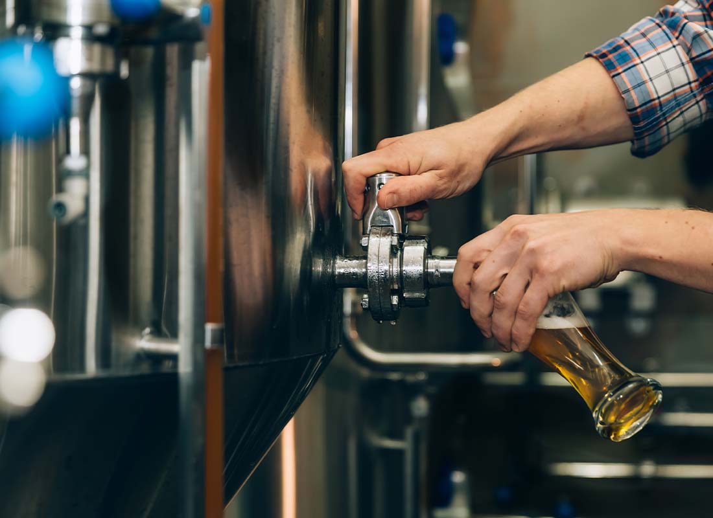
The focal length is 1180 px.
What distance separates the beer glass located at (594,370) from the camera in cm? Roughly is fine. 81
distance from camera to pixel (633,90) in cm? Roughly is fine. 100
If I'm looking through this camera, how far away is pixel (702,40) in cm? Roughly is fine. 100
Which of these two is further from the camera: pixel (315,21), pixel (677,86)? pixel (677,86)
